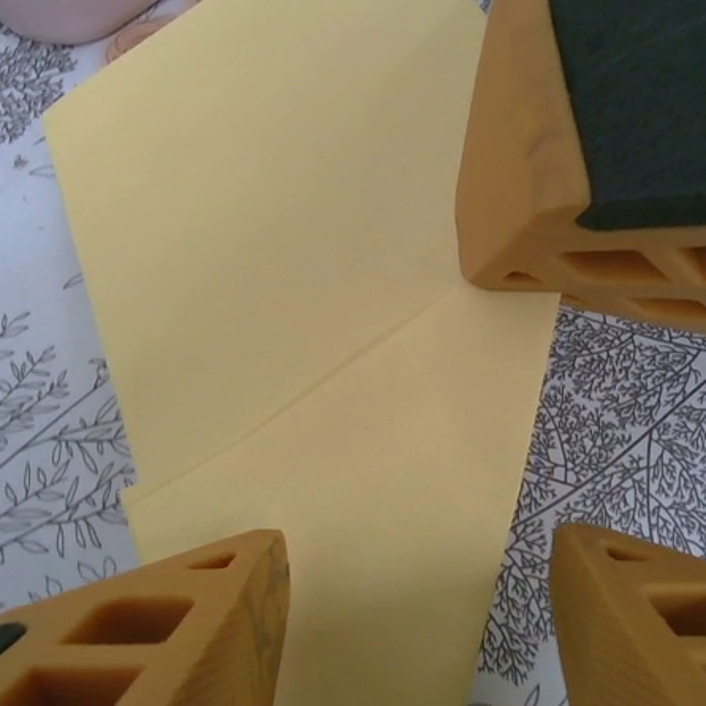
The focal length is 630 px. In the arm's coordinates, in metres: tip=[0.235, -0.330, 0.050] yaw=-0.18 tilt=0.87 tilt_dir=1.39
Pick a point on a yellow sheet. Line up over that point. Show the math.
Yellow sheet: pixel (203, 159)
Where the gripper would land: (419, 574)
Error right in the image ~ -0.050 m
Error up in the image ~ 0.089 m
Image right, in the arm's axes = (cos(yaw), sin(yaw)) = (cos(-0.18), sin(-0.18)) = (0.984, -0.179)
Image up, in the arm's axes = (-sin(yaw), cos(yaw)) = (0.179, 0.984)
Move = error right * image right + error up * image up = -0.050 * (0.984, -0.179) + 0.089 * (0.179, 0.984) = (-0.033, 0.097) m
Goal = tip + move = (0.235, -0.330) + (-0.033, 0.097) = (0.202, -0.233) m
Distance to move = sqrt((-0.033)**2 + 0.097**2) = 0.102 m
Lined up before the move (within 0.02 m)? 0.102 >= 0.02, so no
